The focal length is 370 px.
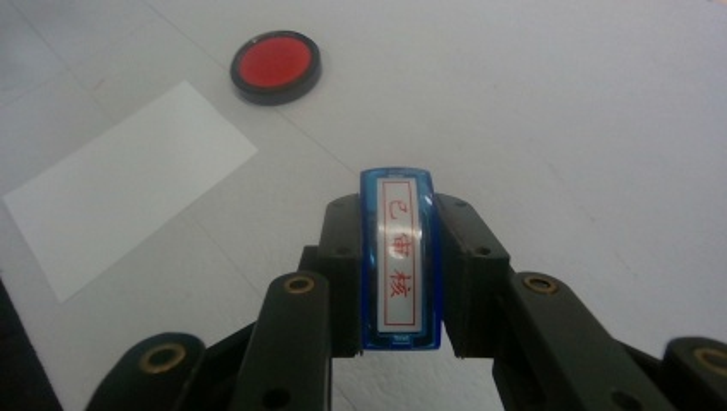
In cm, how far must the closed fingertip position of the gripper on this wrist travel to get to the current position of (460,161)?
14.0

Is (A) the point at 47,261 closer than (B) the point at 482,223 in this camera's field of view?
No

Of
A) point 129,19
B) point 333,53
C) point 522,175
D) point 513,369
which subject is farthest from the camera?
point 129,19

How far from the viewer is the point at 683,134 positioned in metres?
0.233

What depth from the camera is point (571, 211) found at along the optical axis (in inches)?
8.45

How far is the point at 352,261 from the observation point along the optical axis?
7.5 cm

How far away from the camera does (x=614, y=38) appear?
27.7 cm

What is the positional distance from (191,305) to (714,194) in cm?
30.5

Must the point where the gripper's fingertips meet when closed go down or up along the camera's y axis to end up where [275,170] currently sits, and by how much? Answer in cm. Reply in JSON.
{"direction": "up", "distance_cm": 2.9}

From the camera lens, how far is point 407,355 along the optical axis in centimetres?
18.6

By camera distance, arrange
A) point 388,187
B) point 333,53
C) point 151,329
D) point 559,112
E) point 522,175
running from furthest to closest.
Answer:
point 333,53
point 559,112
point 522,175
point 151,329
point 388,187

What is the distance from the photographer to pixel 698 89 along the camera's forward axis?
24.8 cm

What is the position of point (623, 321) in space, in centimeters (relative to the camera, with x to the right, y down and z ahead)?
(13.0, 5.8, 18.5)

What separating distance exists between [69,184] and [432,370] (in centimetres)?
26.9

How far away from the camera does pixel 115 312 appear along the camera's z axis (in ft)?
0.692

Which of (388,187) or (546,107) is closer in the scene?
(388,187)

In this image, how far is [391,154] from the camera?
0.803 ft

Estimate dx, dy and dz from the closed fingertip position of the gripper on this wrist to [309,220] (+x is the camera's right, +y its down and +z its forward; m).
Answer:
(-0.041, 0.003, 0.115)

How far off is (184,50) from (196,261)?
0.650ft

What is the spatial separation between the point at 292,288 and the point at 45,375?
0.216 meters

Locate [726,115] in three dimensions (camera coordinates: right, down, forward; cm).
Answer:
(23.1, -5.7, 23.6)

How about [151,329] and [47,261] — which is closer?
[151,329]

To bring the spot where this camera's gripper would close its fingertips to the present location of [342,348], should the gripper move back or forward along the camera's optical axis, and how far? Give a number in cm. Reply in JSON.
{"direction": "back", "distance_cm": 3.5}

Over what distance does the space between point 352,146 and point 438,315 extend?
0.589 ft

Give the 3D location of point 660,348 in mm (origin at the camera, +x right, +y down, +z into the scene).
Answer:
(143, 69, 178)

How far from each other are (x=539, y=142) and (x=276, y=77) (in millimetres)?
187

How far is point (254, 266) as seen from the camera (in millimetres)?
216
